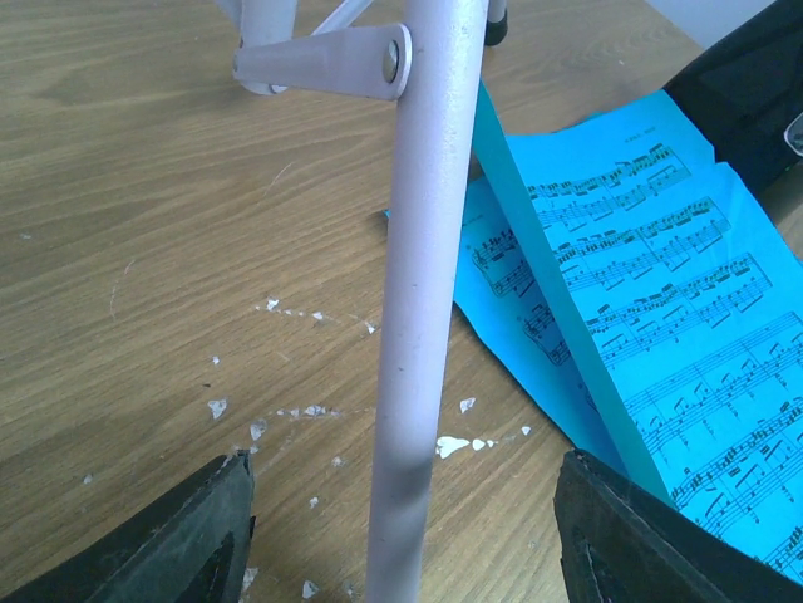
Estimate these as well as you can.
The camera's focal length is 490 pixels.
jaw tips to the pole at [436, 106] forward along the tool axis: 0.008 m
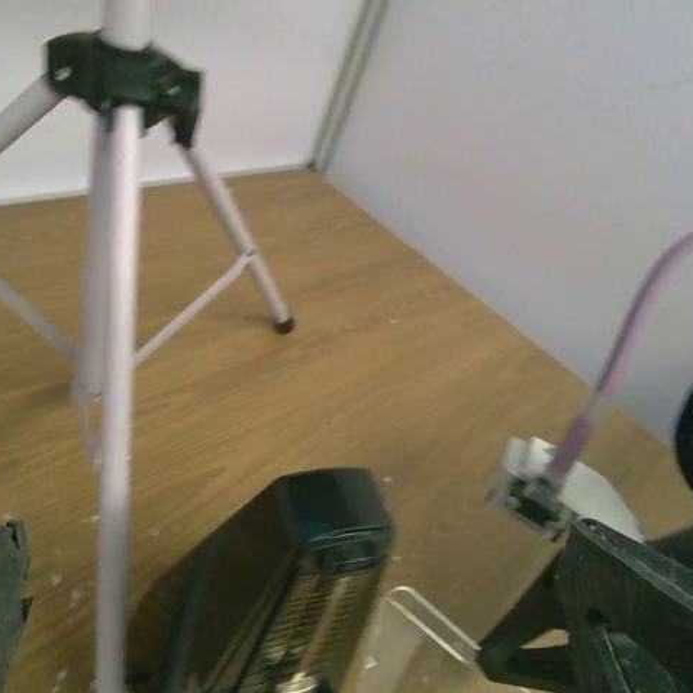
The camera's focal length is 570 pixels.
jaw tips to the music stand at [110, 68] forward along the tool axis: 0.191 m
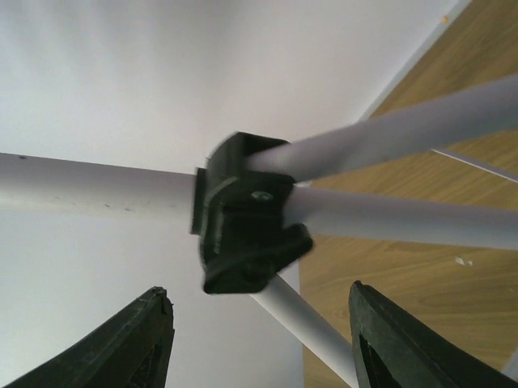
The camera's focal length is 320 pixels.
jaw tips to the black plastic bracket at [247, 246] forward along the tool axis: 0.008 m
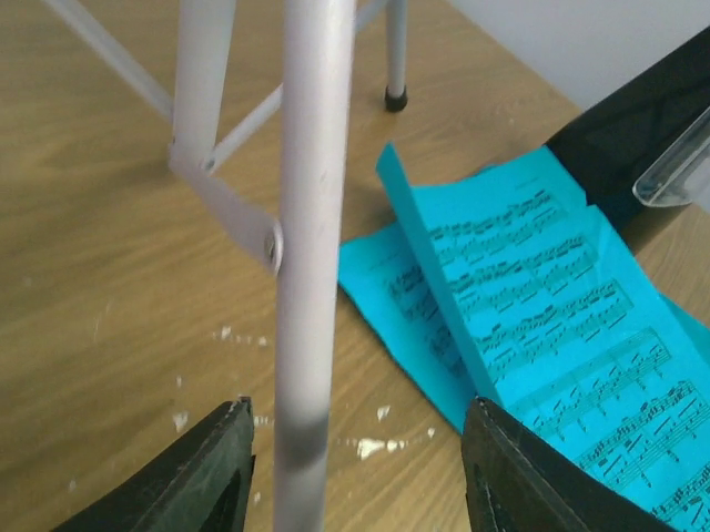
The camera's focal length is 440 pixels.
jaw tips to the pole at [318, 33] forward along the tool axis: 0.016 m
